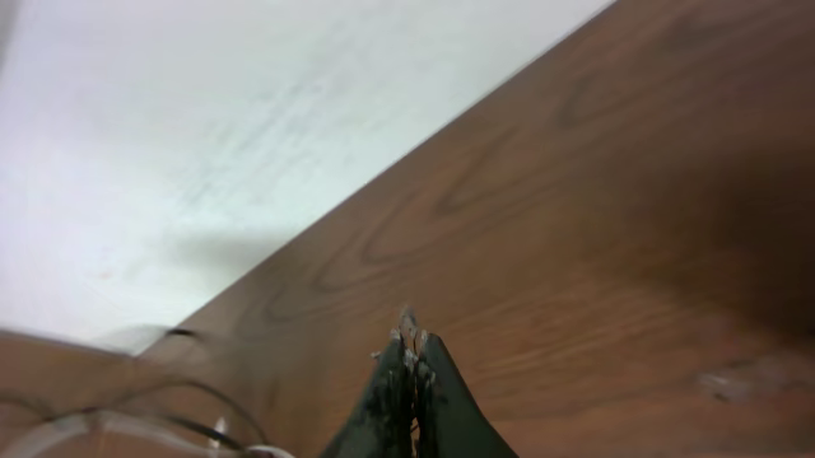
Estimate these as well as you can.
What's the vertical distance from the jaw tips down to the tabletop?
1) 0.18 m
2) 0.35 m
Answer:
1)
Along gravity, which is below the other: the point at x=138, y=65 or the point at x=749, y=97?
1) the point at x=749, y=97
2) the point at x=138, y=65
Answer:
1)
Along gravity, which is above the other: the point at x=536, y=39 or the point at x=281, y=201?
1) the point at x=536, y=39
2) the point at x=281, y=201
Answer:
2)
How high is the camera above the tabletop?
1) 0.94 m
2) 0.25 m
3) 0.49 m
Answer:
2)
